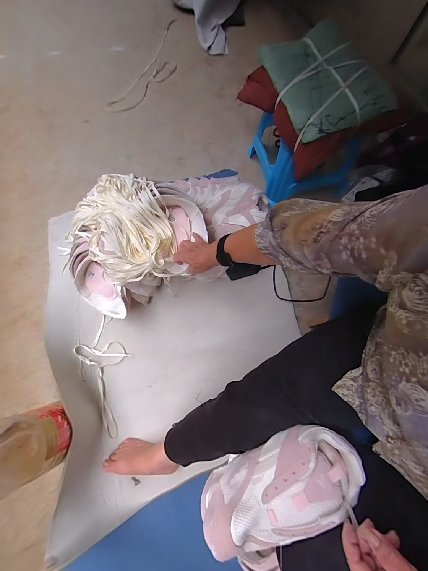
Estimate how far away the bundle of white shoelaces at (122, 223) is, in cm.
64.4
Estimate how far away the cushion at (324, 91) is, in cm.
66.0
